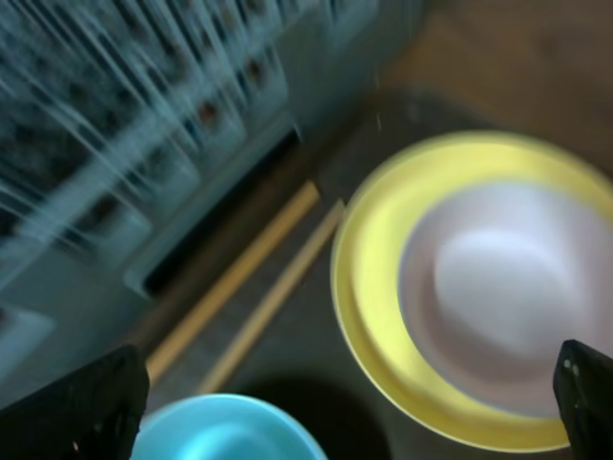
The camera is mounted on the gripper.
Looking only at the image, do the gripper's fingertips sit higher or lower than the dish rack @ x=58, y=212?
lower
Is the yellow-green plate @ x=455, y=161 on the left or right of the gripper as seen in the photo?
right
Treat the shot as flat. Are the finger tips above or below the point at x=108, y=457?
above
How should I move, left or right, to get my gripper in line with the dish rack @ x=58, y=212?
left
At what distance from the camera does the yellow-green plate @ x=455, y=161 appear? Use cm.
approx. 27.8 centimetres
